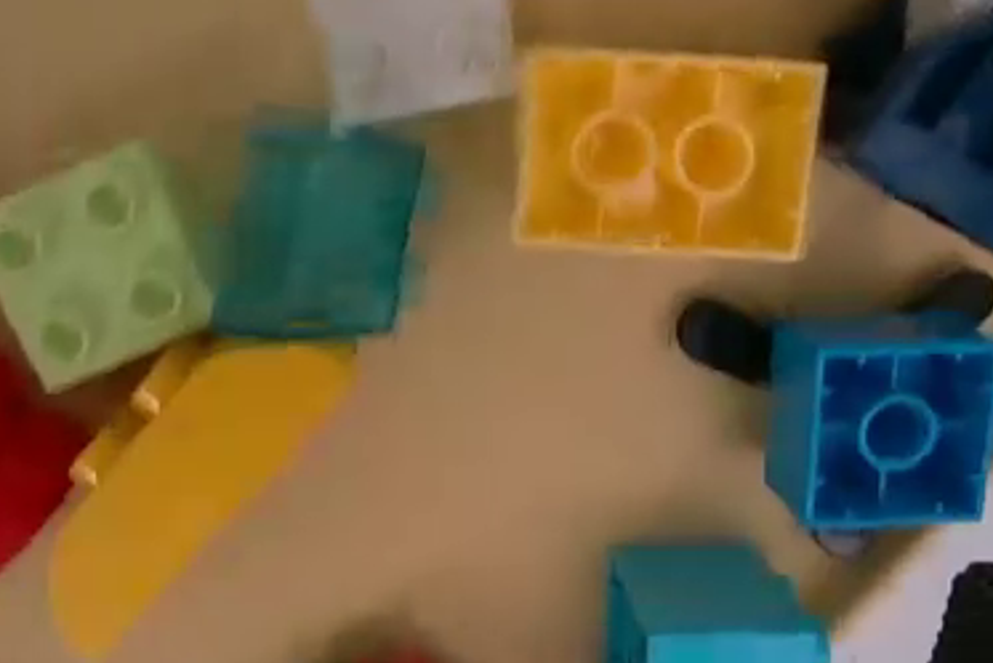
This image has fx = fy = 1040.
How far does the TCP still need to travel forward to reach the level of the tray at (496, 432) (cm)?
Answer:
around 9.6 centimetres
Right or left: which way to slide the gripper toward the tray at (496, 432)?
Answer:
right
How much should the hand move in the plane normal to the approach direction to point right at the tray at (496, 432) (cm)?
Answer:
1.1 centimetres to the right, then 4.8 centimetres down
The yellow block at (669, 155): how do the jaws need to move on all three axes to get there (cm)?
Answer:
3.6 centimetres to the right, then 1.3 centimetres up, then 8.6 centimetres forward
